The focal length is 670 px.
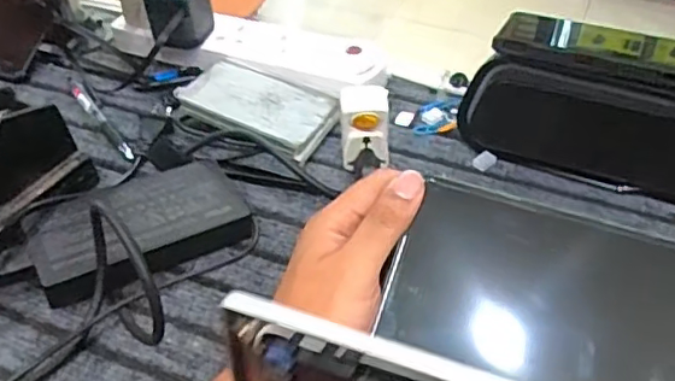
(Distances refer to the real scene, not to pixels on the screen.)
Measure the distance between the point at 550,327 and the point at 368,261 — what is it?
235 millimetres

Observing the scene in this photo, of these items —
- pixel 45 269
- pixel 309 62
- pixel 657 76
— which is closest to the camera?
pixel 45 269

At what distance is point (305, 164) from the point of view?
531 mm

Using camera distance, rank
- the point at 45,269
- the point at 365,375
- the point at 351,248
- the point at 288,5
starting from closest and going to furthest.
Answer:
the point at 365,375
the point at 351,248
the point at 45,269
the point at 288,5

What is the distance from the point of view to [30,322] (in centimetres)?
42.1

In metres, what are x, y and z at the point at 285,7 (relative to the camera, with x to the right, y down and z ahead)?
(-0.192, -0.670, 2.459)

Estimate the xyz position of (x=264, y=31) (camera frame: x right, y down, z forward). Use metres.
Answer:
(-0.068, -0.147, 0.622)

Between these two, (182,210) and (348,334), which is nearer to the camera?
(348,334)

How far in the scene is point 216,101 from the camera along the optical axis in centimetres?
54.5

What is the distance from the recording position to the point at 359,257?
0.331 m

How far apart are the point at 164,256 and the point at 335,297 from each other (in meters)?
0.168

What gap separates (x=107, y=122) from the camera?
1.865 feet

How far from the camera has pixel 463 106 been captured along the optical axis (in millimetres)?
524

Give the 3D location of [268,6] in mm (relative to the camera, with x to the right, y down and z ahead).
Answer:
(-247, -655, 2389)

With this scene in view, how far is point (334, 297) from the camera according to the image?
0.322 meters

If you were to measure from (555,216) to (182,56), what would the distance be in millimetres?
365

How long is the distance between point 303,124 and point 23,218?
0.217 m

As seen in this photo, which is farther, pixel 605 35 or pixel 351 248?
pixel 605 35

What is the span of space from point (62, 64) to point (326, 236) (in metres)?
0.408

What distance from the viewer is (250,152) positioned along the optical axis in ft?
1.734

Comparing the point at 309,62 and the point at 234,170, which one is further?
the point at 309,62

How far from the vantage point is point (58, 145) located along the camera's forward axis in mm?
487
